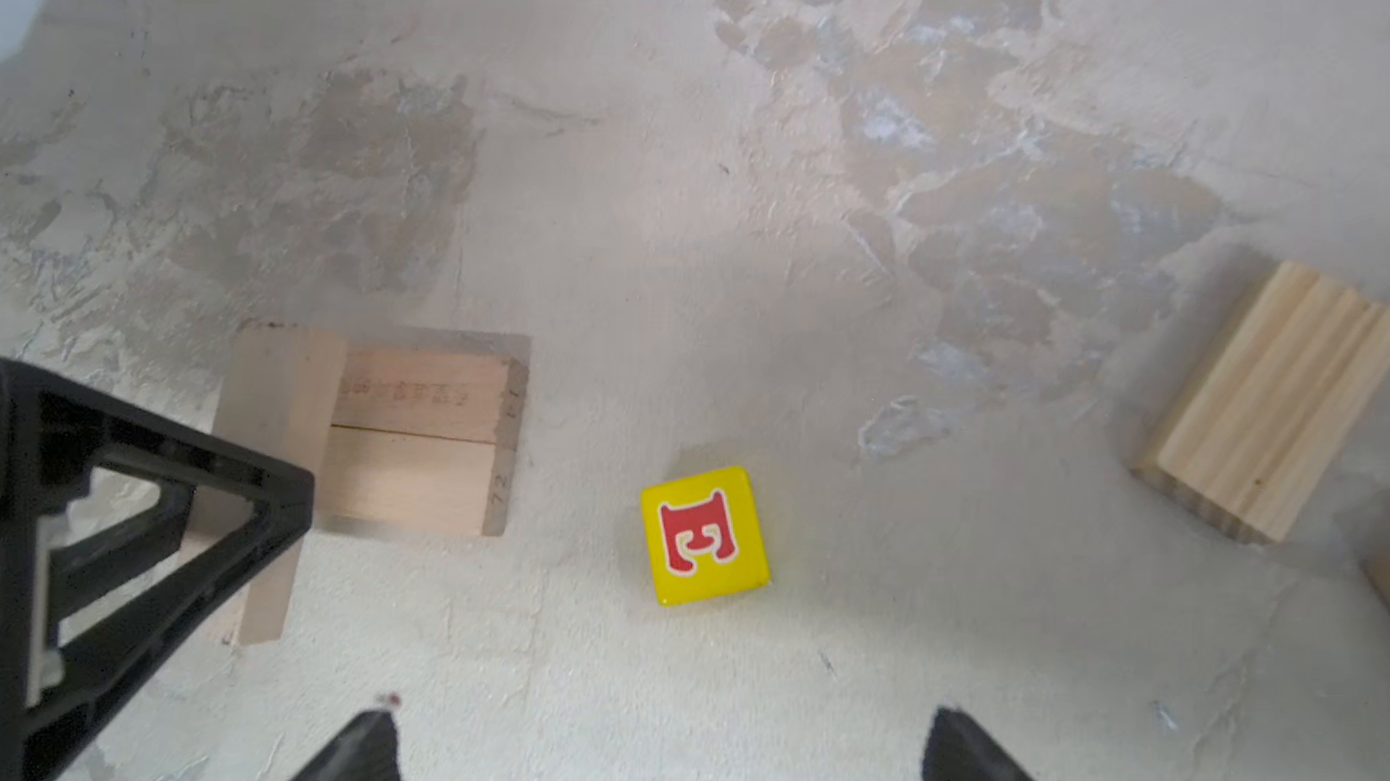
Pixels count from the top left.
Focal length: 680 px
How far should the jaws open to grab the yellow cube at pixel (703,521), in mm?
29 mm.
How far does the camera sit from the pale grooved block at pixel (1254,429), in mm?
158 mm.
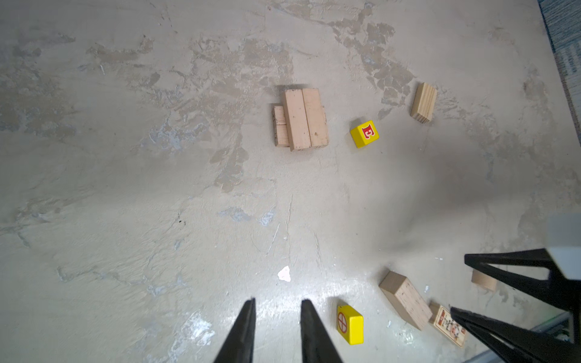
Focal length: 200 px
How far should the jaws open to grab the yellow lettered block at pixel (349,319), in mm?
32 mm.
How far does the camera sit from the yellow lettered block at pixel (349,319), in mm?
243 mm.
